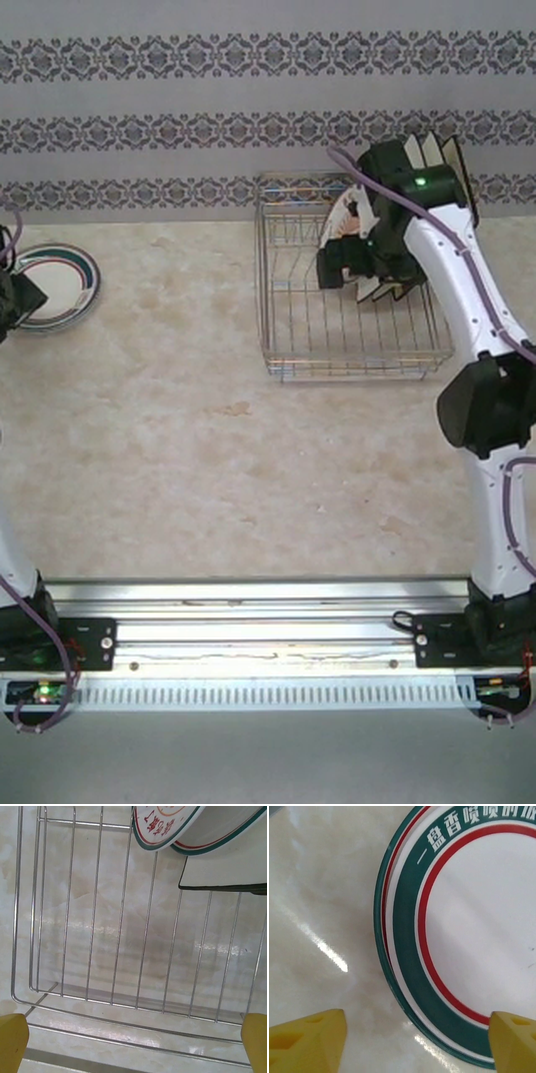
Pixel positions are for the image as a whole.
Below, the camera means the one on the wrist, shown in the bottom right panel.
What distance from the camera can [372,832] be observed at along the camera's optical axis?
0.156 metres

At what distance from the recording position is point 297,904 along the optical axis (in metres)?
0.148

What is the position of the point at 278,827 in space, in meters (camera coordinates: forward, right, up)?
(0.147, -0.081, 0.073)

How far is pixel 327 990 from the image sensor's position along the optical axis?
149mm

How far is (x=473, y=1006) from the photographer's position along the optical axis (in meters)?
0.156

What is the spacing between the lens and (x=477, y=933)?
0.536ft

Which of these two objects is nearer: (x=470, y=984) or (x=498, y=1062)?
(x=498, y=1062)

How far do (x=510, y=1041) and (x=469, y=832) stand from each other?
0.134 m

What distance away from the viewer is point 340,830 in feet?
0.503

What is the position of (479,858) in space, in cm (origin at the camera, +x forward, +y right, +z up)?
(15.6, 5.6, 5.9)

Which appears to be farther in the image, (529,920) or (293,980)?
(529,920)

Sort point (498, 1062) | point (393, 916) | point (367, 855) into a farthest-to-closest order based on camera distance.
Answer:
1. point (367, 855)
2. point (393, 916)
3. point (498, 1062)

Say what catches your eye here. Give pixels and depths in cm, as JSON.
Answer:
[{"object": "round plate", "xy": [508, 928], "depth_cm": 16.6}]

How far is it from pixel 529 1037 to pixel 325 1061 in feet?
0.224

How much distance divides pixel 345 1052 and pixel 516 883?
176mm

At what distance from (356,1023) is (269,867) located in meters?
0.118

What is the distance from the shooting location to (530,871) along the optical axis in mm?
164

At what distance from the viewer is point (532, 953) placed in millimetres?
167
